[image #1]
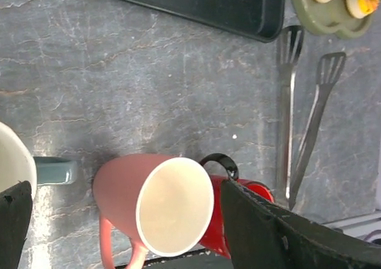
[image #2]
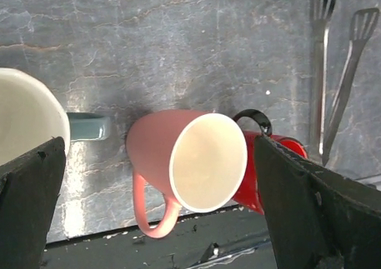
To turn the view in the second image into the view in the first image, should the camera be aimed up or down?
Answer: up
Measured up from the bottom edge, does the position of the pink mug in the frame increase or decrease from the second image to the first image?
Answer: decrease
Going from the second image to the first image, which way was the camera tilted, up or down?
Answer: up
